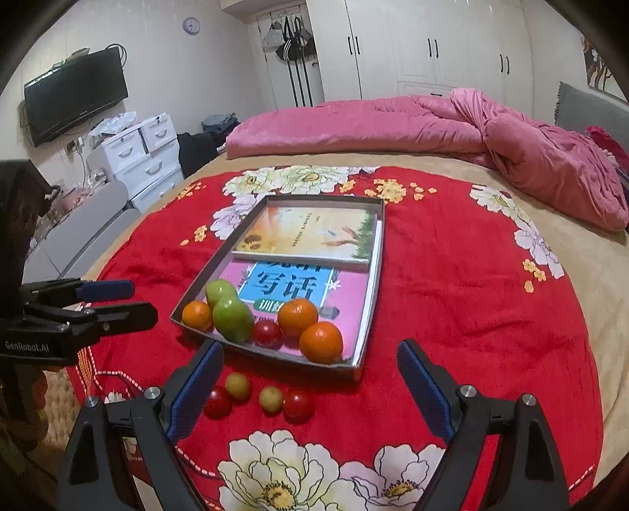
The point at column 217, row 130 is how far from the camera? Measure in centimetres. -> 178.7 centimetres or so.
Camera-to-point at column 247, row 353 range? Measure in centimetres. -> Somewhere near 22.4 centimetres.
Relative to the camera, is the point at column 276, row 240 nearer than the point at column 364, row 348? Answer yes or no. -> no
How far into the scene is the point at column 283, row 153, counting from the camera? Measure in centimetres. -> That's 73.3 centimetres.
